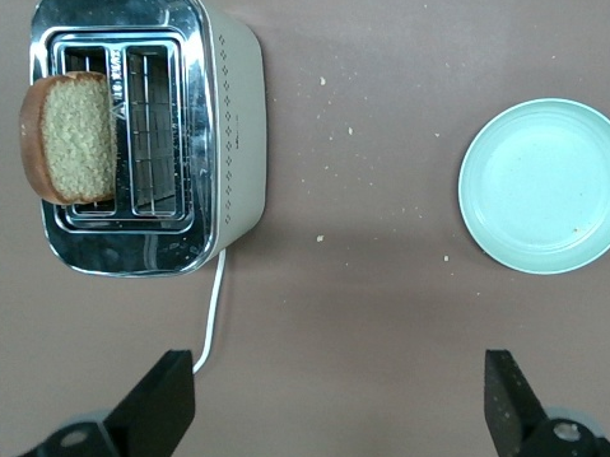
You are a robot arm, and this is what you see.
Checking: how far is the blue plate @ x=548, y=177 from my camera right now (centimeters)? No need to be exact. Approximately 56 cm.
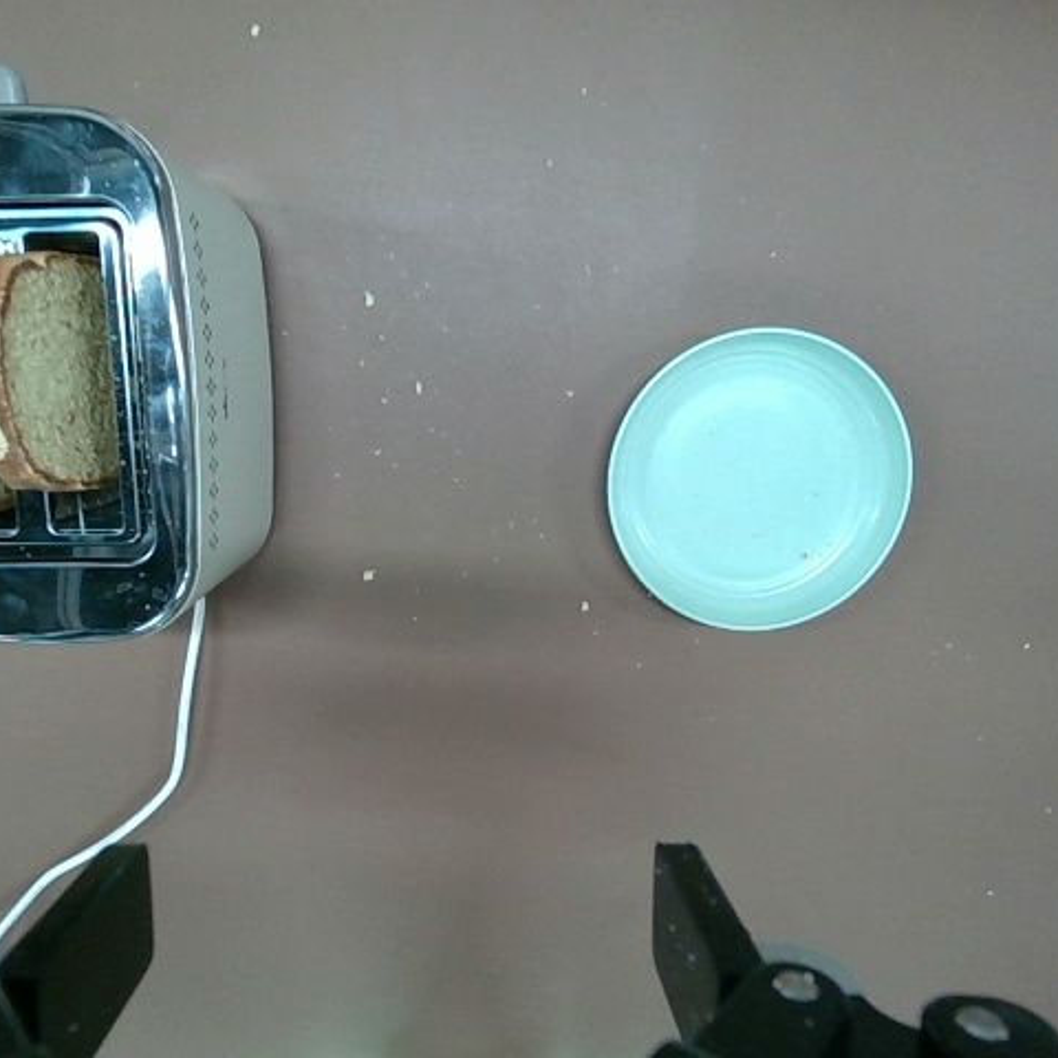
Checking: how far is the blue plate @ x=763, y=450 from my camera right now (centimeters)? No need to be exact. Approximately 56 cm.
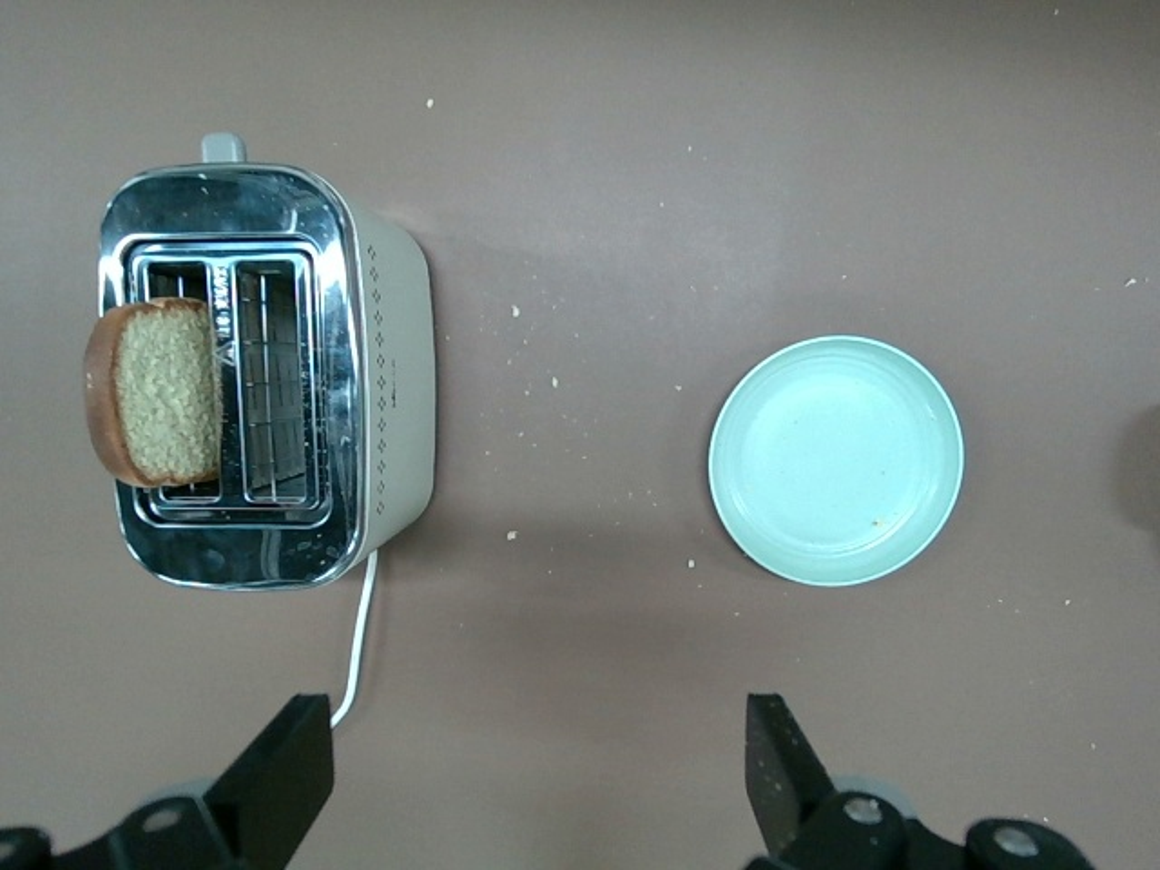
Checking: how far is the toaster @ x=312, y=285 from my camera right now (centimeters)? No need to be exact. Approximately 39 cm.
